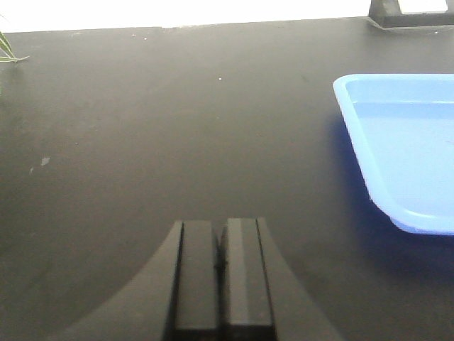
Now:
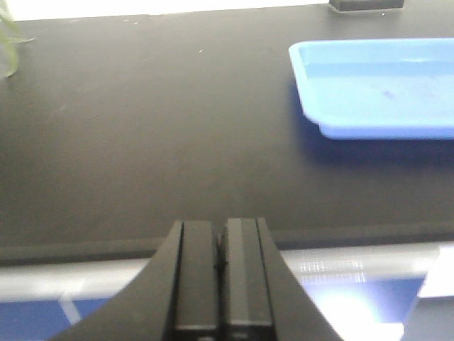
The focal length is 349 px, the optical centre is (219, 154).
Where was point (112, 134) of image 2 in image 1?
[105, 207]
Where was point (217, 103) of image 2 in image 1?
[243, 159]
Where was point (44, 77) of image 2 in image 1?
[31, 112]
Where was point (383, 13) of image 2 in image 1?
[436, 32]
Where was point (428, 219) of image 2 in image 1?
out of view
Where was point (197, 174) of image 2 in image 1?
hidden
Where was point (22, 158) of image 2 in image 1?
out of view
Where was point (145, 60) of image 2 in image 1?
[153, 90]
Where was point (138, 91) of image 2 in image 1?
[143, 136]
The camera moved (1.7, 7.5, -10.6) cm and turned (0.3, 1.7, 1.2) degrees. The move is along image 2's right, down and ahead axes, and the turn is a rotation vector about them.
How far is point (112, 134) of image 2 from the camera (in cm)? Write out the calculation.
Same point in image 1: (105, 207)
Lens distortion: small
With the camera's turn undone = (105, 207) rotated by (-0.3, -1.7, -1.2) degrees = (94, 212)
Disparity in y = 212 - 134 = 78 px
Pixels from centre = 212 - 154 = 58 px
Depth = (focal length * move down - pixels from centre * move ahead) / disparity = (349 * 7.5 - 58 * (-10.6)) / 78 = (2617.5 - (-614.8)) / 78 = 3232.3 / 78 = 41.4 cm
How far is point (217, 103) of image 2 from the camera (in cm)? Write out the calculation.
Same point in image 1: (243, 159)
Lens distortion: small
With the camera's turn undone = (243, 159) rotated by (-0.3, -1.7, -1.2) degrees = (233, 160)
Disparity in y = 160 - 103 = 57 px
Pixels from centre = 160 - 154 = 6 px
Depth = (focal length * move down - pixels from centre * move ahead) / disparity = (349 * 7.5 - 6 * (-10.6)) / 57 = (2617.5 - (-63.6)) / 57 = 2681.1 / 57 = 47.0 cm
